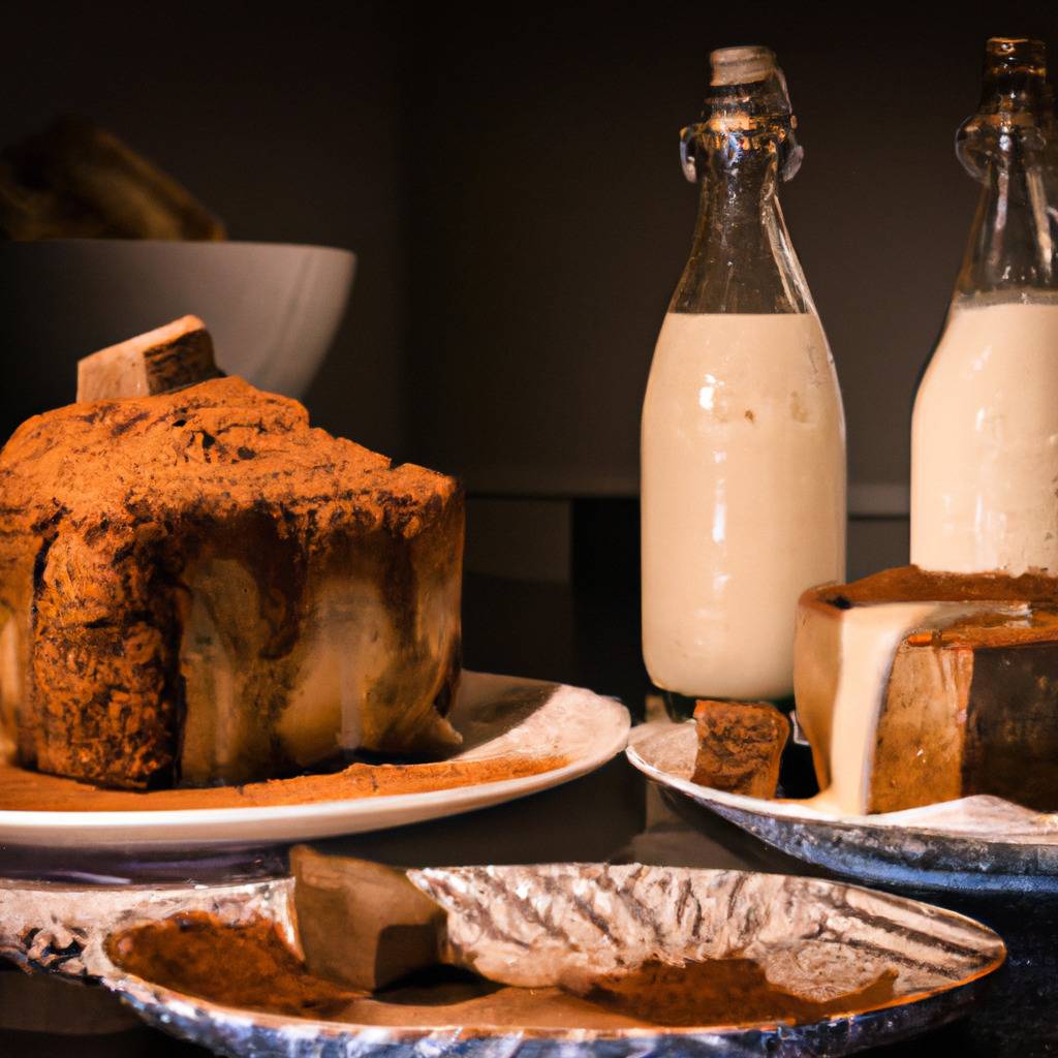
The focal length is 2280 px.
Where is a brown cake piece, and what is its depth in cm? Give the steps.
Pixel: (740, 746)
Edges: (723, 702), (756, 796)
Size in pixels = sqrt((756 - 723)^2 + (796 - 702)^2) = 100 px
Real size ≈ 3.4 cm
Depth = focal length * real size / size in pixels = 2280 * 3.4 / 100 = 77.5 cm
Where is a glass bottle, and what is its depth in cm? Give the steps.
Pixel: (741, 411)
Edges: (730, 697), (756, 47)
Size in pixels = sqrt((756 - 730)^2 + (697 - 47)^2) = 651 px
Real size ≈ 26.2 cm
Depth = focal length * real size / size in pixels = 2280 * 26.2 / 651 = 91.8 cm
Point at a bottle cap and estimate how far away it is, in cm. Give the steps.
Pixel: (741, 64)
Edges: (712, 69), (775, 58)
Size in pixels = sqrt((775 - 712)^2 + (69 - 58)^2) = 64 px
Real size ≈ 2.5 cm
Depth = focal length * real size / size in pixels = 2280 * 2.5 / 64 = 89.1 cm
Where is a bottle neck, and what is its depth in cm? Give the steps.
Pixel: (741, 235)
Edges: (735, 133), (745, 311)
Size in pixels = sqrt((745 - 735)^2 + (311 - 133)^2) = 178 px
Real size ≈ 7.2 cm
Depth = focal length * real size / size in pixels = 2280 * 7.2 / 178 = 92.2 cm
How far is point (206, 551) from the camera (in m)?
0.804
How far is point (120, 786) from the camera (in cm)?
80.4
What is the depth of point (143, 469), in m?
0.818
